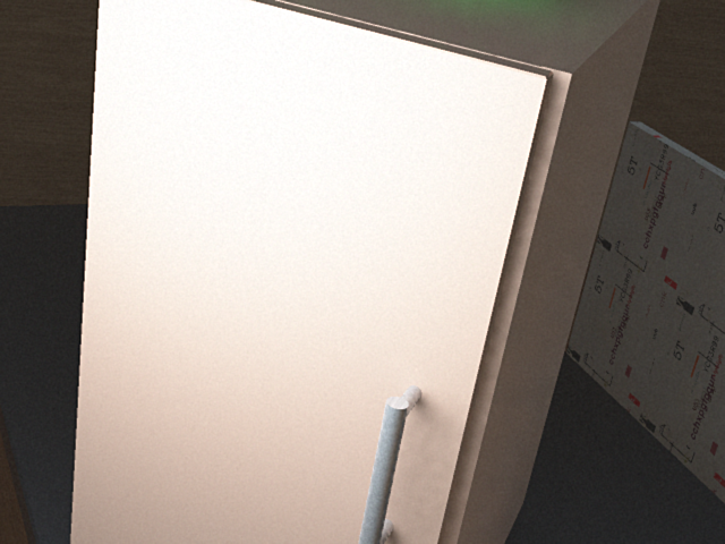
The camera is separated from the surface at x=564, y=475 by 981 millimetres.
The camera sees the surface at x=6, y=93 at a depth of 2660 millimetres.
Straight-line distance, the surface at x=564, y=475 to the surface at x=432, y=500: 419 millimetres.
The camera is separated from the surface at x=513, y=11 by 596 millimetres.
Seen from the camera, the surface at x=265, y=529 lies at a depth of 641 millimetres.
